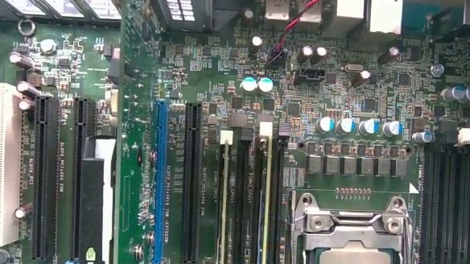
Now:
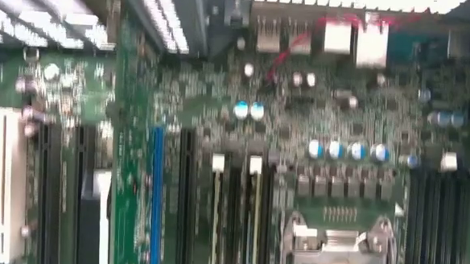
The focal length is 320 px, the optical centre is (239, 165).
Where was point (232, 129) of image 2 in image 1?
[240, 106]
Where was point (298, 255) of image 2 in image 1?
[310, 236]
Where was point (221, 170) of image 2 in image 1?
[230, 144]
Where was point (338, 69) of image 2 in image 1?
[349, 42]
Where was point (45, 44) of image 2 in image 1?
[42, 12]
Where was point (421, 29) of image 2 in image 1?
out of view
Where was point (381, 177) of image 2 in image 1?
[394, 154]
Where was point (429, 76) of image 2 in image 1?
[442, 50]
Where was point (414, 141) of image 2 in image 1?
[428, 117]
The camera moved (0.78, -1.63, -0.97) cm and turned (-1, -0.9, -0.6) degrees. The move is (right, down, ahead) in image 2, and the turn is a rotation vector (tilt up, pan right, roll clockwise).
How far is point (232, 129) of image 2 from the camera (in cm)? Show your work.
Match in image 1: (240, 106)
Lens distortion: small
With the camera's turn undone = (240, 106) rotated by (1, 0.9, 0.6) degrees = (246, 100)
Disparity in y = 100 - 129 = -29 px
Pixels from centre = 100 - 165 = -65 px
Depth = (focal length * move down - pixels from centre * move ahead) / disparity = (320 * (-1.63) - (-65) * (-0.97)) / (-29) = (-521.6 - 63.05) / (-29) = -584.65 / (-29) = 20.2 cm
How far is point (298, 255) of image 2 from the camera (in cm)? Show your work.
Match in image 1: (310, 236)
Lens distortion: small
With the camera's turn undone = (310, 236) rotated by (1, 0.9, 0.6) degrees = (314, 231)
Disparity in y = 231 - 255 = -24 px
Pixels from centre = 231 - 165 = 66 px
Depth = (focal length * move down - pixels from centre * move ahead) / disparity = (320 * (-1.63) - 66 * (-0.97)) / (-24) = (-521.6 - (-64.02)) / (-24) = -457.58 / (-24) = 19.1 cm
